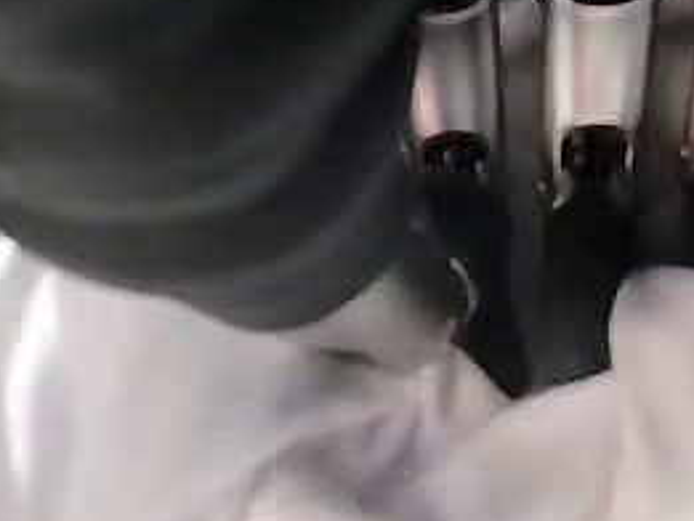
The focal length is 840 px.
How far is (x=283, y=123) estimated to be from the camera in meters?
0.071

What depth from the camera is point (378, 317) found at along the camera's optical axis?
99mm

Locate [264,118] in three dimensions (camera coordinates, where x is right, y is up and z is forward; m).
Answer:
(-0.006, 0.011, 0.069)

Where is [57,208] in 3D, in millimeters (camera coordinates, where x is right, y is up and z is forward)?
(-24, 4, 77)

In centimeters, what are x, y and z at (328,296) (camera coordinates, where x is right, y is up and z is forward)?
(-0.2, -0.4, 9.1)

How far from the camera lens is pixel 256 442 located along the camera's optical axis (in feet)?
0.341

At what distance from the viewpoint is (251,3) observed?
0.062 metres

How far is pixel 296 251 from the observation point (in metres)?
0.084

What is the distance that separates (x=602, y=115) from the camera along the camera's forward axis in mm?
105

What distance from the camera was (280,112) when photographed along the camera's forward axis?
2.75 inches

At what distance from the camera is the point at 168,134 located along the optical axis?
6.7cm

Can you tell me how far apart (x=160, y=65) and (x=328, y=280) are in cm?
3.2

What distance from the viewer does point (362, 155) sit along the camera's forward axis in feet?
0.260
